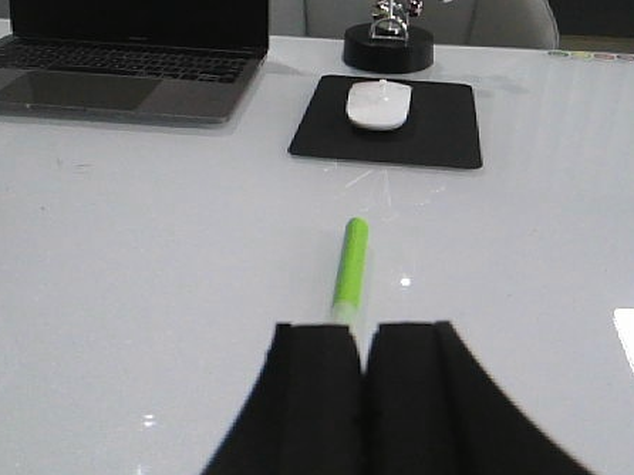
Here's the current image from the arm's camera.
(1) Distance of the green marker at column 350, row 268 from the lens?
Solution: 42.4 cm
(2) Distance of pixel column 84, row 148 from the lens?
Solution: 58.6 cm
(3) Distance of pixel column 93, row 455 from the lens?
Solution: 32.2 cm
